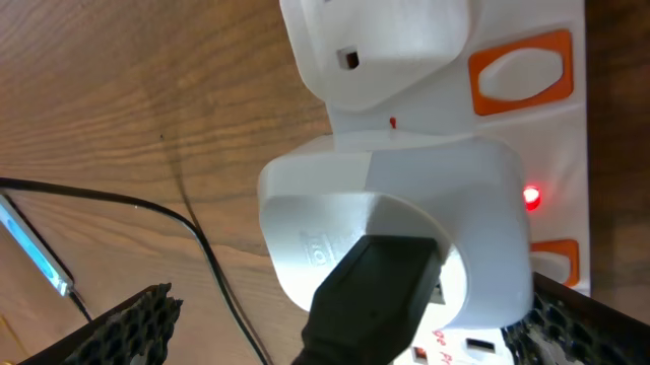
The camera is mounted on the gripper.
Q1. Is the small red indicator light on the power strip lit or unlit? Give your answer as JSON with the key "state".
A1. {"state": "lit"}

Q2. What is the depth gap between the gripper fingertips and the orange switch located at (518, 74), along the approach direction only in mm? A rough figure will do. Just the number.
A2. 9

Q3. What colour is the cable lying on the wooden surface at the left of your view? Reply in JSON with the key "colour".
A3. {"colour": "black"}

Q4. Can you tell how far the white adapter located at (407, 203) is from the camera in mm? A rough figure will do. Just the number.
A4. 65

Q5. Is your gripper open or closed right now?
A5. Your gripper is open, with its fingers spread apart.

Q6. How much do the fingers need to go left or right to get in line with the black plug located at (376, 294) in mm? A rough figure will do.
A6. right 9

